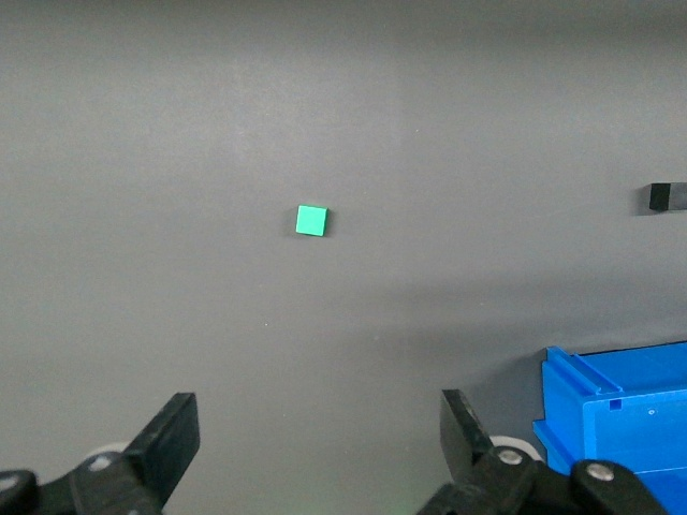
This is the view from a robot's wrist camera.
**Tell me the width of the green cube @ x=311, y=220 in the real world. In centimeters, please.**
3.8 centimeters

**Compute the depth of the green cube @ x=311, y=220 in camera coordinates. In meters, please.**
0.561 meters

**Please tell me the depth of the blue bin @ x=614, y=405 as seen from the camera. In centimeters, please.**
46.0 centimeters

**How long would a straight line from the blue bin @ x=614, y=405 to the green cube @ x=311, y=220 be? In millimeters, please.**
420 millimeters

